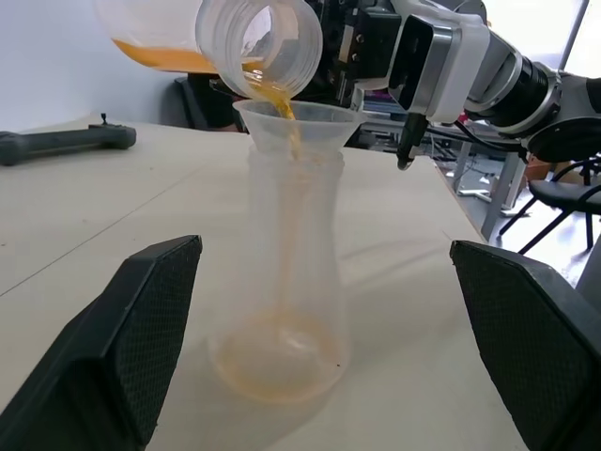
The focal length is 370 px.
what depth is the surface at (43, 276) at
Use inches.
I'd say 10.8 inches.
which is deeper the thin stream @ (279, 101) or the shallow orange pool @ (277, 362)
The shallow orange pool is further away.
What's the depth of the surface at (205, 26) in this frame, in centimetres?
It's 14.7 centimetres away.
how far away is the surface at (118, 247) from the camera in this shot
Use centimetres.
Close to 32.7 centimetres.
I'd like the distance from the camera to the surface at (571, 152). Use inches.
That's 12.5 inches.
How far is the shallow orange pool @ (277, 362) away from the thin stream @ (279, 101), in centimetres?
Somewhere around 14.4 centimetres.
